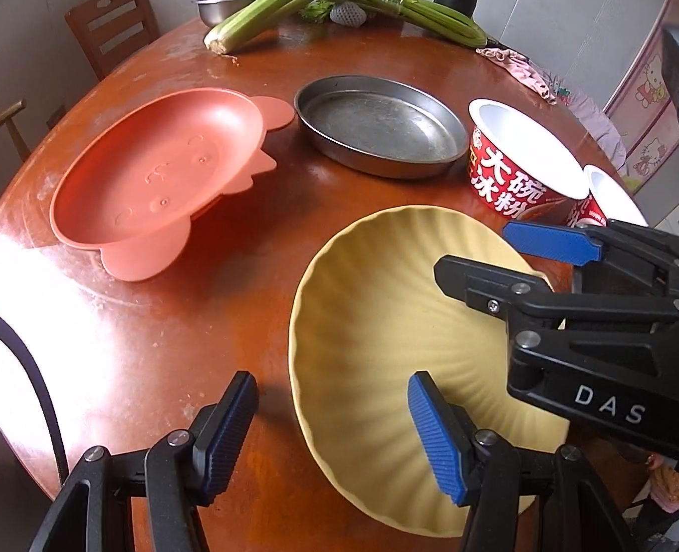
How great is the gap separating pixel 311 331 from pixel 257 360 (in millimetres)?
33

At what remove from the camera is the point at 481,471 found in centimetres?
6.1

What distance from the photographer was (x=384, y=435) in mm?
111

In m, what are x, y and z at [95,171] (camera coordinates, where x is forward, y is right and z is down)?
(0.153, -0.168, -0.076)

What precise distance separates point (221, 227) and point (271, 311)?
0.058m

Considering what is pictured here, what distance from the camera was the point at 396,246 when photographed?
0.150 meters

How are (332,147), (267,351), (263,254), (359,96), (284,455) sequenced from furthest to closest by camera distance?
1. (359,96)
2. (332,147)
3. (263,254)
4. (267,351)
5. (284,455)

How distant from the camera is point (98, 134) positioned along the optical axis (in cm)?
19.7

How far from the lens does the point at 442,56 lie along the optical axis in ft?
1.315

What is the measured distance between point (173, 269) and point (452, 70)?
0.459m

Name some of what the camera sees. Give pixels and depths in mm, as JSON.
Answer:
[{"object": "yellow plate", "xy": [387, 328], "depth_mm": 138}]

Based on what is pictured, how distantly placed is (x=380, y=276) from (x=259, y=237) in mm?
68

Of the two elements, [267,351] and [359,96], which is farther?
[359,96]

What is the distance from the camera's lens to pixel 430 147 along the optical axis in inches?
8.86

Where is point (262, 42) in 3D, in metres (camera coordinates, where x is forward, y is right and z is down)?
(0.325, -0.103, -0.327)

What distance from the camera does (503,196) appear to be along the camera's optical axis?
0.187 metres

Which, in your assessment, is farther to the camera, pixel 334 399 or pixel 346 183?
pixel 346 183

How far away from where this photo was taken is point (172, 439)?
0.068 m
